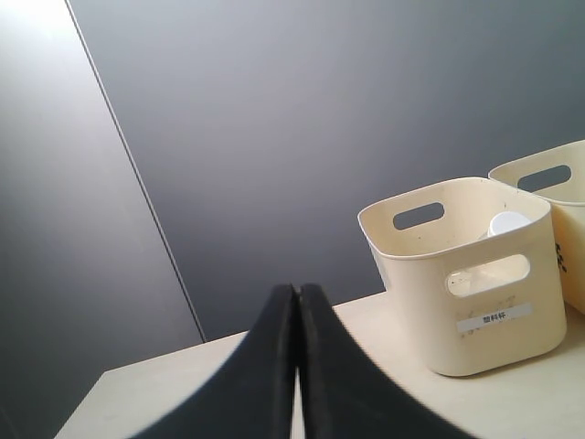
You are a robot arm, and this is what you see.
How far apart, point to point, are the surface at <582, 45> and the surface at <231, 114> (centimeters)? Just the number. Answer: 65.4
How far apart, point to point, are the surface at <461, 320> and the surface at <62, 367> (centimeters)? Just the number. Answer: 93.7
How far apart, point to point, are the surface at <191, 218> and the surface at <338, 81> (centimeters)? Just the number. Answer: 40.4
Compare the depth of the surface at <251, 401> and the surface at <231, 114>. Which is farther? Answer: surface at <231, 114>
Which lies at a shorter distance from the camera: the surface at <62, 367> or the surface at <461, 320>? Answer: surface at <461, 320>
The surface at <582, 45>: more than 200 centimeters from the lens or not? Answer: no
So how far away from us is the surface at <338, 81> in this picture (centimeters)? Just the number. Answer: 85.1
I want to know how far the surface at <191, 218> is from the camera. Use centimeters. Just the number. Answer: 93.4
